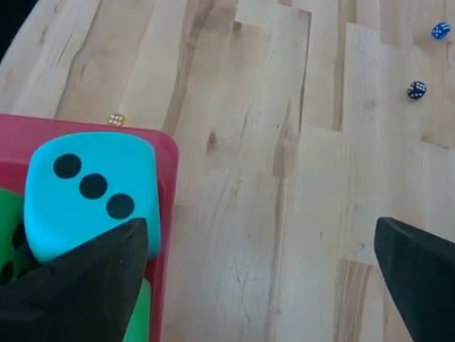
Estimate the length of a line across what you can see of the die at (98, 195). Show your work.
Real size ≈ 7.8 cm
Edge pixels: (24, 198), (157, 193)
Size in pixels = sqrt((157 - 24)^2 + (198 - 193)^2) = 133 px
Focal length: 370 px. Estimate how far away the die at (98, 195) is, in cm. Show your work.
Distance from the camera = focal length * real size / size in pixels = 370 * 7.8 / 133 = 21.7 cm
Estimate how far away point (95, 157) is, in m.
0.236
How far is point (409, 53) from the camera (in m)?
0.437
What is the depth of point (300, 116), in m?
0.375
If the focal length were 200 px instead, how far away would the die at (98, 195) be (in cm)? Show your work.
Distance from the camera = focal length * real size / size in pixels = 200 * 7.8 / 133 = 11.7 cm
